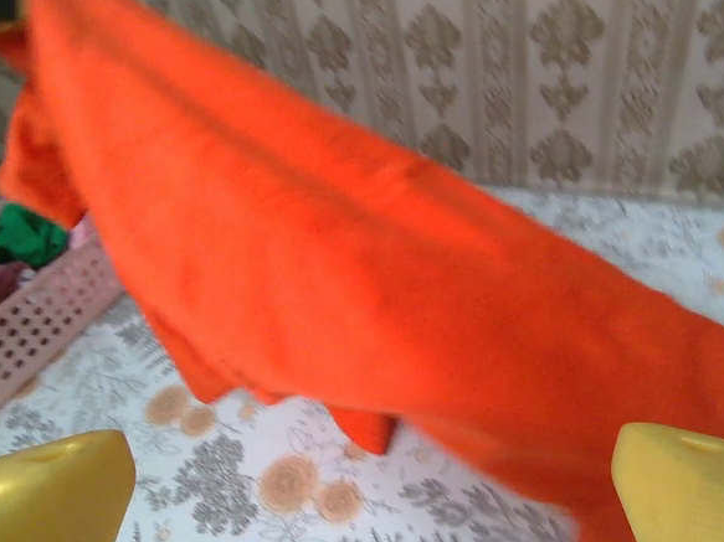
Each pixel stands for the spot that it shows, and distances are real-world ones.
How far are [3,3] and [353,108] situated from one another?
0.465 meters

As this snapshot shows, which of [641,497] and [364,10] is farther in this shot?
[364,10]

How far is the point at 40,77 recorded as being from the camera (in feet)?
0.723

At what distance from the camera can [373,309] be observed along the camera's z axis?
0.209m

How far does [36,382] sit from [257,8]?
50.9cm

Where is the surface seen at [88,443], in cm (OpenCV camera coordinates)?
(-4.7, 3.0, 8.4)

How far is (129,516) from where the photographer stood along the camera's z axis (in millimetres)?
356

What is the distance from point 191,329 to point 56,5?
15.8 centimetres

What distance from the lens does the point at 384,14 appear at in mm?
539

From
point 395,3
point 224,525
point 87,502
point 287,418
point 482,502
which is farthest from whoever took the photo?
point 395,3

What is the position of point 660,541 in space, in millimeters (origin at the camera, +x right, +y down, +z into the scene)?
(50, 46, 81)

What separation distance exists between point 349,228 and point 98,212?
0.115m

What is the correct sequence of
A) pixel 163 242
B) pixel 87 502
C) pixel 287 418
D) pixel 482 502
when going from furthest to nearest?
1. pixel 287 418
2. pixel 482 502
3. pixel 163 242
4. pixel 87 502

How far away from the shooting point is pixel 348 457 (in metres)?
0.353

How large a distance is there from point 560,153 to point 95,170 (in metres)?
0.480

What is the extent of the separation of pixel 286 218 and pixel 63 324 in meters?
0.410

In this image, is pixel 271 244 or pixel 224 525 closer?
pixel 271 244

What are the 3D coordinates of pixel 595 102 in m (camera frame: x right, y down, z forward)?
(0.238, -0.172, 0.485)

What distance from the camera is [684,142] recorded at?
18.36 inches

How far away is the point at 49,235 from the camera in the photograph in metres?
0.551

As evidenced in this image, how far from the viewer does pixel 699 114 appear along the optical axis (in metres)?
0.445

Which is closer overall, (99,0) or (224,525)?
(99,0)

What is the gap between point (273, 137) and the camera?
0.234m
